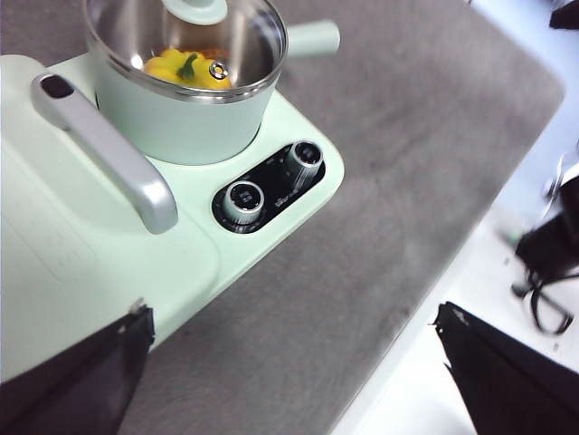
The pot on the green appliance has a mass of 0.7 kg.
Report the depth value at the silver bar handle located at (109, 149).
11.0 inches.
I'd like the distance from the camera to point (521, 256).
20.3 inches.
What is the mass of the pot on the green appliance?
0.7 kg
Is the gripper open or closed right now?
The gripper is open, with a wide gap between its two jaws.
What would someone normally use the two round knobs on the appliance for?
They are normally turned to control the appliance's settings, such as its heat.
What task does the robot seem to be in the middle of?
Probably a cooking task
